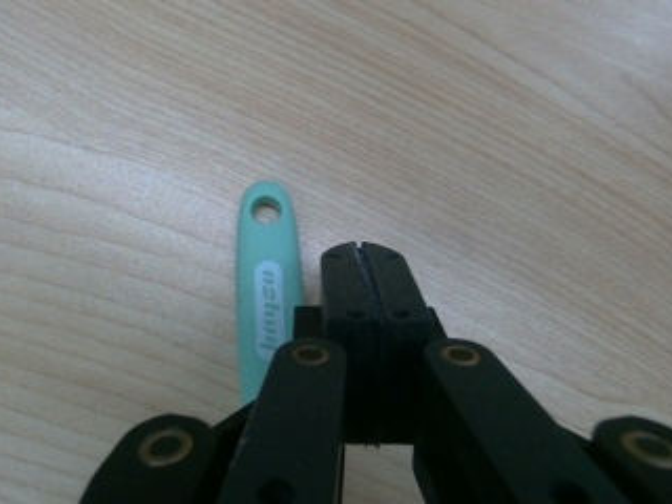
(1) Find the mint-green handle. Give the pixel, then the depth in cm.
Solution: x=269, y=282, 11.3 centimetres
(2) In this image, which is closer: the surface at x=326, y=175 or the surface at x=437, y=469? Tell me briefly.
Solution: The surface at x=437, y=469 is closer to the camera.
